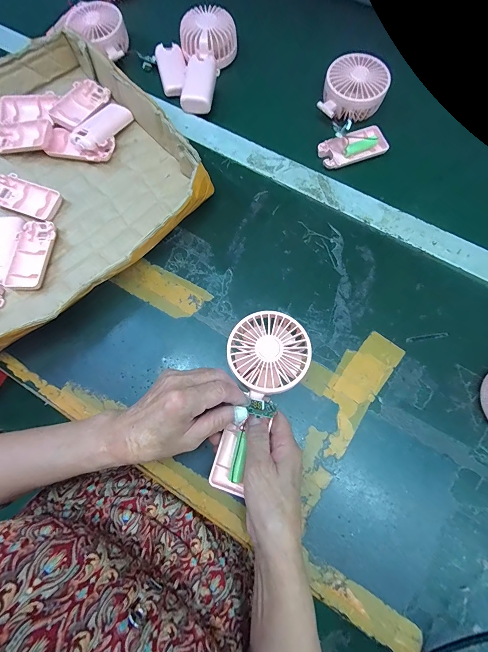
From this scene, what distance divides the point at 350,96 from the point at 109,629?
614 millimetres

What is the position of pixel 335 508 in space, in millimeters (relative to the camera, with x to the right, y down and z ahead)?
(94, 188, 309)

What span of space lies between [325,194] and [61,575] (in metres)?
0.47

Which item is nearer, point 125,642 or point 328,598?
point 125,642

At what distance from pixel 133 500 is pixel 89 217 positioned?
0.36 metres

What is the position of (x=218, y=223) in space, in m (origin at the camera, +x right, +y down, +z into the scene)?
(-0.034, -0.139, 0.407)

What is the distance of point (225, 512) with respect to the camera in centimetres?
30.7

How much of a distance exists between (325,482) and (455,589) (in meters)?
0.15

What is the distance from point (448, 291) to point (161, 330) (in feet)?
1.18

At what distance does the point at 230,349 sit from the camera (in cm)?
31.5

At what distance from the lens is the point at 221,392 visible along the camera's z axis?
0.26 m

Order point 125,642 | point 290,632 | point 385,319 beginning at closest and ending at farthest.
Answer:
point 125,642 → point 290,632 → point 385,319

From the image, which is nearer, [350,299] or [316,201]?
[350,299]

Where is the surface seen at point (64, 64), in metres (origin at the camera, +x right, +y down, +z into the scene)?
(-0.283, -0.411, 0.472)

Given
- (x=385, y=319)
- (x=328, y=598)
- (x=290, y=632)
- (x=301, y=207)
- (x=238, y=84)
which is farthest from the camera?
(x=238, y=84)

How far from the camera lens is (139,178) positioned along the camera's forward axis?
1.372ft

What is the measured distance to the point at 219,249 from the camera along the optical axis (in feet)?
1.30

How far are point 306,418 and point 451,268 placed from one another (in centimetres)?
26.4

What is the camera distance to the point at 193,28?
47.1 centimetres

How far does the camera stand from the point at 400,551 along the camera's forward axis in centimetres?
29.6

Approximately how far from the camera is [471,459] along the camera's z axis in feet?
1.05

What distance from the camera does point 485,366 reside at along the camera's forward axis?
0.35 meters

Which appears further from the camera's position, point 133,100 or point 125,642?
point 133,100
